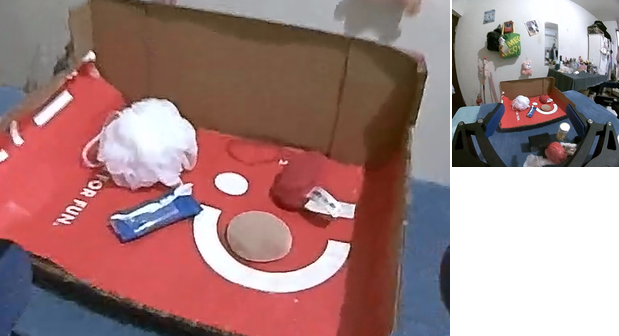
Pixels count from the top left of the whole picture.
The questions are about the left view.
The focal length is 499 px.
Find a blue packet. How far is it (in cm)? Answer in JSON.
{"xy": [152, 215], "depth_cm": 40.1}
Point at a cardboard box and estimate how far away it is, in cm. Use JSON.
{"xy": [257, 57], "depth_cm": 49.0}
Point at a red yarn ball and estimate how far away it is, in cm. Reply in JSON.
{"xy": [300, 181], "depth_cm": 44.2}
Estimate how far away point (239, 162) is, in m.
0.502
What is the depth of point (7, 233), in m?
0.381
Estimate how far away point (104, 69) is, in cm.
55.6
